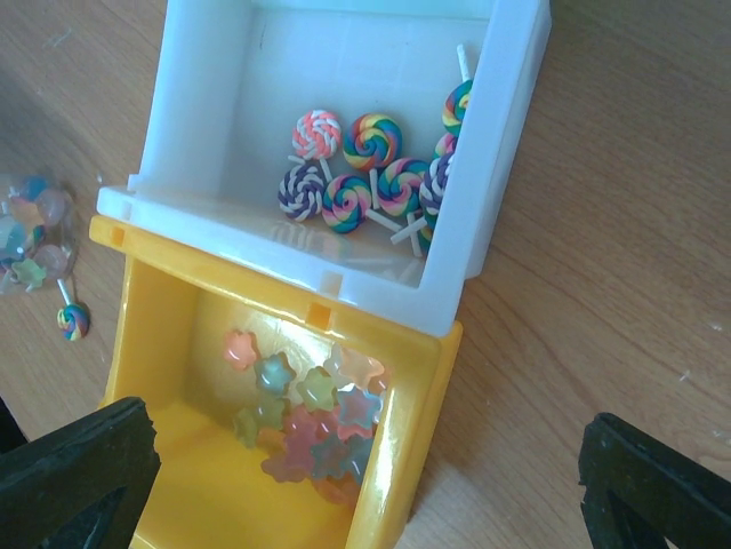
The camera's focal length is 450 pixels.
Which one's nearer, point [712, 303] or point [327, 442]?
point [712, 303]
Which one's nearer, point [300, 239] or point [435, 66]?
point [300, 239]
I'd like the distance from the camera to point [482, 342]. (Unit: m)
about 0.186 meters
